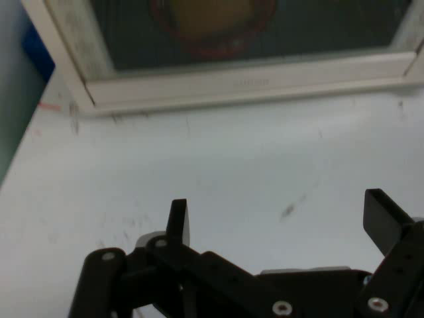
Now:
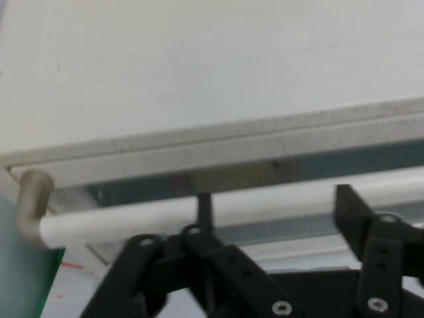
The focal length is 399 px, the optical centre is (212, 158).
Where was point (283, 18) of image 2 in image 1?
out of view
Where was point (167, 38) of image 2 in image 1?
out of view
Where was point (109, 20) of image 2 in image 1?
out of view
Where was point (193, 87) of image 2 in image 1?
out of view
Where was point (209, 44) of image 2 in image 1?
out of view
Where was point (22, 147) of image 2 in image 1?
out of view
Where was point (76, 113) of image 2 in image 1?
out of view
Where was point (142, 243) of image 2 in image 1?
on the gripper
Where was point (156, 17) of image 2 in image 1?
out of view
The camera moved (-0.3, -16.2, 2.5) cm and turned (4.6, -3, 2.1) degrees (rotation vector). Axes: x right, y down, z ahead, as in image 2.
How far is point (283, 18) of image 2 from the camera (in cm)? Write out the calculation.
In image 1: out of view, so can't triangulate
Estimated depth ≈ 30.3 cm
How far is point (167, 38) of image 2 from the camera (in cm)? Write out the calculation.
In image 1: out of view, so can't triangulate
Estimated depth ≈ 30.3 cm
